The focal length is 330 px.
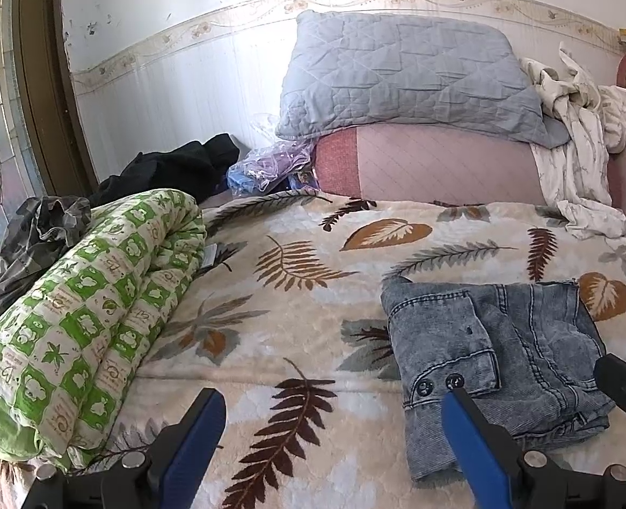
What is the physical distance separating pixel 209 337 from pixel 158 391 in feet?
0.320

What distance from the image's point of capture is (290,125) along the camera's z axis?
0.697 m

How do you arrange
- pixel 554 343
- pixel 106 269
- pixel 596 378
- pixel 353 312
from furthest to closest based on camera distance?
pixel 353 312
pixel 106 269
pixel 554 343
pixel 596 378

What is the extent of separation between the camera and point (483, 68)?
0.580 m

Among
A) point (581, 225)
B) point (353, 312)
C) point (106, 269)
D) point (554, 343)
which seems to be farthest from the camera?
point (581, 225)

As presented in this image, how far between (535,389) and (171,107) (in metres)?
1.177

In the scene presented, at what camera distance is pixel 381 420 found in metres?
0.270

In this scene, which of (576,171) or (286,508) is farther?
(576,171)

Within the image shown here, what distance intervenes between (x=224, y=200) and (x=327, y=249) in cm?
31.1

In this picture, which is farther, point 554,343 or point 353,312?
point 353,312

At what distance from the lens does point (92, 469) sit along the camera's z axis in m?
0.232

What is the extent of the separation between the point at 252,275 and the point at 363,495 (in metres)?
0.370

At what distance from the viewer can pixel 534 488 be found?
0.051m

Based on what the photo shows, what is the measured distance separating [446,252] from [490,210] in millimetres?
221

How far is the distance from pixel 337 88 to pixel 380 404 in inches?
24.04

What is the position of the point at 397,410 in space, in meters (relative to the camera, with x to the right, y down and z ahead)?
(0.079, 0.145, 0.278)

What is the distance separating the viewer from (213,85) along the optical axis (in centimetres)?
91.6

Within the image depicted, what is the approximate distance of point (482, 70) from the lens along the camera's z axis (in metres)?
0.578

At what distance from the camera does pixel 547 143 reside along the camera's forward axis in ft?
1.889

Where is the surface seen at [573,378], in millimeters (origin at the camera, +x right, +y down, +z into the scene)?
(237, 103, 214)

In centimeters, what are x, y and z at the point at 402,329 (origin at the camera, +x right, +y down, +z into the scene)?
(8.2, 6.7, 28.6)

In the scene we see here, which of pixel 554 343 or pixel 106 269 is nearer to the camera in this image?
pixel 554 343

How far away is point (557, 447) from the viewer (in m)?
0.195
